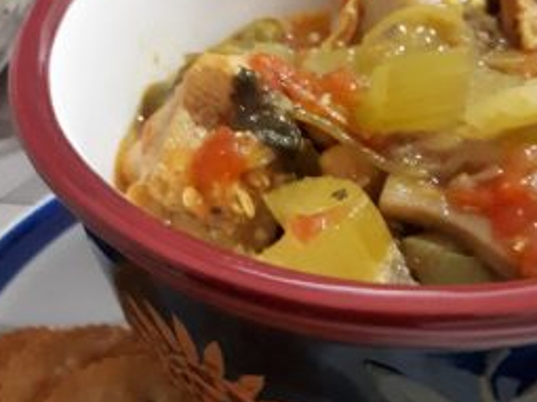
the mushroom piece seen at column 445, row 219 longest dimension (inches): 1
